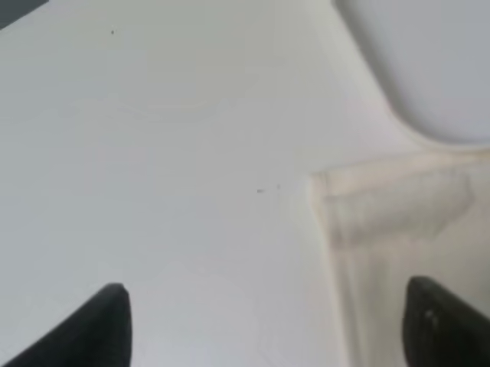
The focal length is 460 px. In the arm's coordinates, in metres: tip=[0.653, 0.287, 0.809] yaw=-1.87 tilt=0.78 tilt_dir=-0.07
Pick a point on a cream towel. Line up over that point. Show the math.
Cream towel: at (400, 218)
Going straight down, the gripper lands at: (300, 321)
Gap right in the image ~ 0.046 m
Gap up in the image ~ 0.041 m
Image right, in the arm's axes = (cos(yaw), sin(yaw)) = (cos(-1.87), sin(-1.87)) = (-0.295, -0.956)
Image up, in the arm's axes = (-sin(yaw), cos(yaw)) = (0.956, -0.295)
Move = gap right * image right + gap up * image up = 0.046 * (-0.295, -0.956) + 0.041 * (0.956, -0.295) = (0.026, -0.056) m
Goal = tip + move = (0.653, 0.287) + (0.026, -0.056) = (0.679, 0.231) m
Distance to move = sqrt(0.026**2 + (-0.056)**2) = 0.062 m
Lined up before moving (within 0.02 m)? 0.062 >= 0.02, so no
